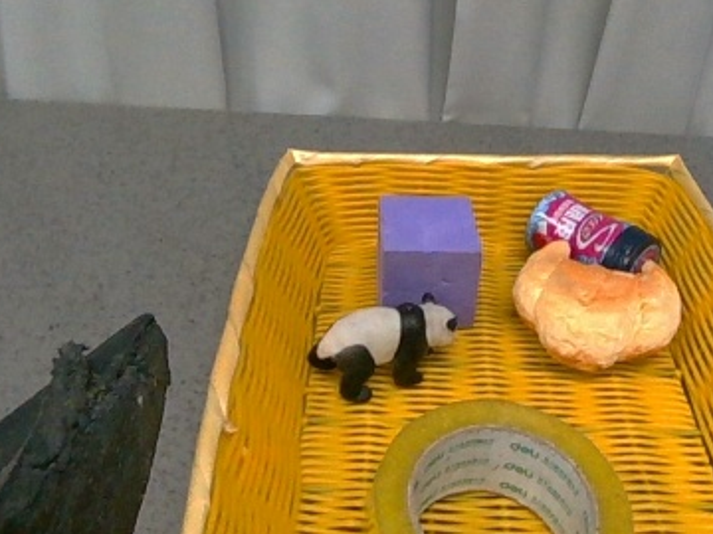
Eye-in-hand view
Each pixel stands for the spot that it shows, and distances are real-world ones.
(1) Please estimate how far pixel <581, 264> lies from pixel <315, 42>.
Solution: ~335 mm
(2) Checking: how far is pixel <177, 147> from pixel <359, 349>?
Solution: ~320 mm
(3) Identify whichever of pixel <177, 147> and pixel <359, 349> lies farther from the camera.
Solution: pixel <177, 147>
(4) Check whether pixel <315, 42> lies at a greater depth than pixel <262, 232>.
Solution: yes
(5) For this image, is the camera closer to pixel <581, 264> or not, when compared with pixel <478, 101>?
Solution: yes
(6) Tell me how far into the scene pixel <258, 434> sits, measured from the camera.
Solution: ~387 mm
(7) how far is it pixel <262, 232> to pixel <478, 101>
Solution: ~301 mm
